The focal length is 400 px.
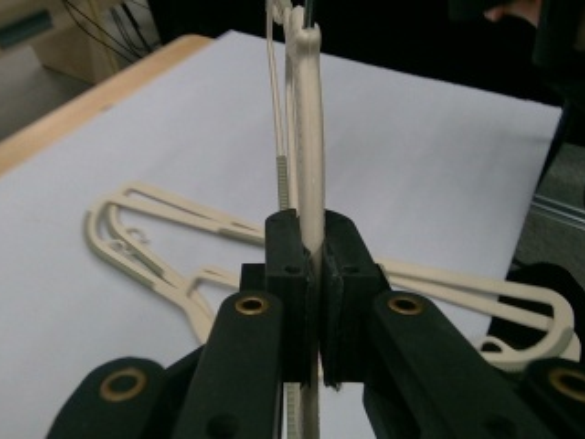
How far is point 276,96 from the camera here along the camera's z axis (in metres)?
0.495

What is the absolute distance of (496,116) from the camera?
484 millimetres

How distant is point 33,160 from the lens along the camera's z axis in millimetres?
441

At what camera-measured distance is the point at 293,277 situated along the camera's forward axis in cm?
7.9

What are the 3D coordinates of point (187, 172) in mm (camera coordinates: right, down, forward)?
(-114, -50, 423)

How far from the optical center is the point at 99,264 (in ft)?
1.121

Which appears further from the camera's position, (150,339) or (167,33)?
(167,33)

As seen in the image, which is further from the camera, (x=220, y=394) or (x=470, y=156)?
(x=470, y=156)

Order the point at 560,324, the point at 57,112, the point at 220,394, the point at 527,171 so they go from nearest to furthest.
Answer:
the point at 220,394
the point at 560,324
the point at 527,171
the point at 57,112

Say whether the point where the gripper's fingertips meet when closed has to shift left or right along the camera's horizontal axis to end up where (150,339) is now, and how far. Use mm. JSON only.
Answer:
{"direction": "left", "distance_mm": 110}

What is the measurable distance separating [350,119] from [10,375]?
1.368 feet

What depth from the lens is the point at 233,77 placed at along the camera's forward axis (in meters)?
0.555

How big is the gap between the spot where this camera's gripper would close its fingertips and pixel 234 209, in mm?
279

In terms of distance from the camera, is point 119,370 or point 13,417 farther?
point 13,417

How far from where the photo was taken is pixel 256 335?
6.5 cm

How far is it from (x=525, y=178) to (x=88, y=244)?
1.412ft

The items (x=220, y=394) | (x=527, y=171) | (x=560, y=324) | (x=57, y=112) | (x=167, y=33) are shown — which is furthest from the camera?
(x=167, y=33)

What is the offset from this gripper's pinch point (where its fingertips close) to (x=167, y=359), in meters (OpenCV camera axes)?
(-0.094, 0.095, 0.172)

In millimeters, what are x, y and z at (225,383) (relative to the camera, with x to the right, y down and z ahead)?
(-9, 23, 54)

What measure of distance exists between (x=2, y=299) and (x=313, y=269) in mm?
342

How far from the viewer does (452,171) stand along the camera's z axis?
0.420 m

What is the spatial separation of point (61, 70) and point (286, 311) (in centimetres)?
214.6

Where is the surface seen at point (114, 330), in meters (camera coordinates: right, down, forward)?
(-0.140, 0.087, 0.300)

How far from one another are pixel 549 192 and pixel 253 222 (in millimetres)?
1215

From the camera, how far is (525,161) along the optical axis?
16.81 inches

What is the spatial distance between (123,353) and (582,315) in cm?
41.0

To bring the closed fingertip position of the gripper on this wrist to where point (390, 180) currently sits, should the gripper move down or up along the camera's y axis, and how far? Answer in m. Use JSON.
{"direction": "up", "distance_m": 0.048}
